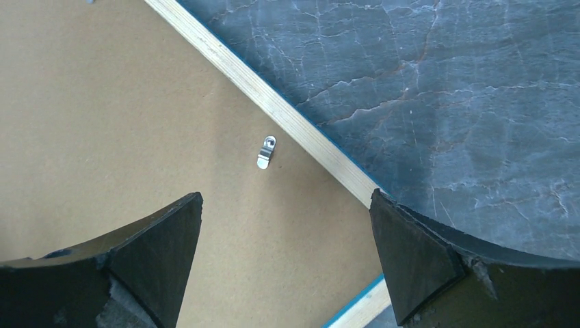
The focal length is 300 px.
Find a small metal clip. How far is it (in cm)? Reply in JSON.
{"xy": [267, 152], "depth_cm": 20.8}
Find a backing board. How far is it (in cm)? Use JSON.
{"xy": [102, 123], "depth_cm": 23.7}
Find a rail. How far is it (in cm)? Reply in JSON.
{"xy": [273, 106], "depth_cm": 19.1}
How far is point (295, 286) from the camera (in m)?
0.212
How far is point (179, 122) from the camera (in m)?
0.223
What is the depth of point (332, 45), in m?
0.195
